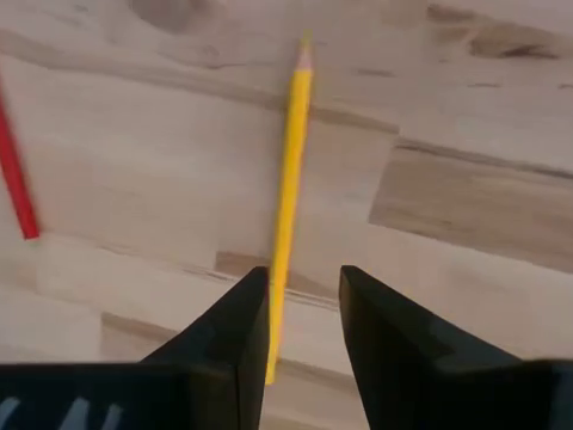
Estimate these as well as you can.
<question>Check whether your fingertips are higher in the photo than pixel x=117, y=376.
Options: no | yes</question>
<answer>yes</answer>
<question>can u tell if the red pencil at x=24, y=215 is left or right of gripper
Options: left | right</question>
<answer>left</answer>
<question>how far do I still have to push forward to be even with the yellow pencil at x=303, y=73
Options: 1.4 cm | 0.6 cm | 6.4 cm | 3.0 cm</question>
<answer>6.4 cm</answer>
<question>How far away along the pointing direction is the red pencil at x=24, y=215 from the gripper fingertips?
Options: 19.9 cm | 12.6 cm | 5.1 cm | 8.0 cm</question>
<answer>8.0 cm</answer>
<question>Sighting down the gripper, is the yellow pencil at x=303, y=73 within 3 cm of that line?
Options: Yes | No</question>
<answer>No</answer>
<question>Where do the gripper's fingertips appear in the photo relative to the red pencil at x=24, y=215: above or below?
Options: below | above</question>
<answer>below</answer>
